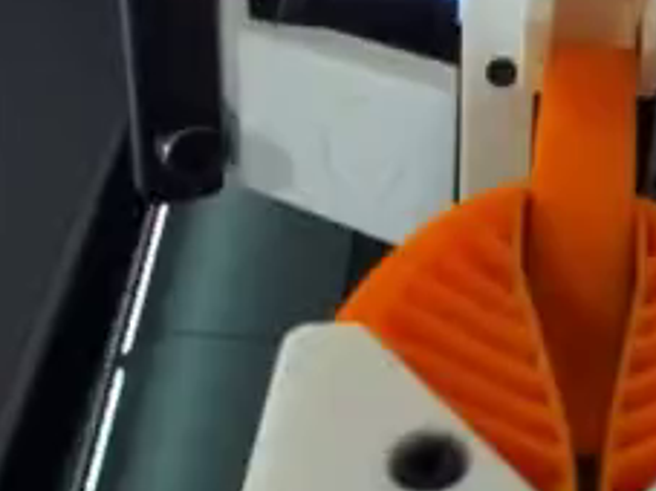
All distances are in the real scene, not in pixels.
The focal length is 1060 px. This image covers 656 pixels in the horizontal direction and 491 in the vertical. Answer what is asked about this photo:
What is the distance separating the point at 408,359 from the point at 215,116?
22.3 centimetres

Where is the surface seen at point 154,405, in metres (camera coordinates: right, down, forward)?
(-0.543, 0.519, 3.689)

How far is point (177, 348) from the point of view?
3.798 meters

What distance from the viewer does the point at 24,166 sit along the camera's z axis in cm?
304.6

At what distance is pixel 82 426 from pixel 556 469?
2.874 metres

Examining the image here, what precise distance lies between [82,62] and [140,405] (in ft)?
3.750

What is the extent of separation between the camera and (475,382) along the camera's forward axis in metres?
0.126

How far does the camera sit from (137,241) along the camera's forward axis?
3.250 metres

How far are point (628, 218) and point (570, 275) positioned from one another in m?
0.014

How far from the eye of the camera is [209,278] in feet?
12.812

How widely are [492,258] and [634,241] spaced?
0.024 metres

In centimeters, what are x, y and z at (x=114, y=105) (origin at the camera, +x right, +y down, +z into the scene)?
(-58.6, -40.1, 316.5)

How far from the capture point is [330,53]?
31.6 centimetres

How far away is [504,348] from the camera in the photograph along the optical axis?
13.1 cm

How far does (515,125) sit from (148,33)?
0.407 ft

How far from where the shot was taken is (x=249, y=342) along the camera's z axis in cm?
379.2

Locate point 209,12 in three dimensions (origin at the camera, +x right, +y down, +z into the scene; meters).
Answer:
(-0.034, -0.069, 0.324)

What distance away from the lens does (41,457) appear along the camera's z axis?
2.685 metres
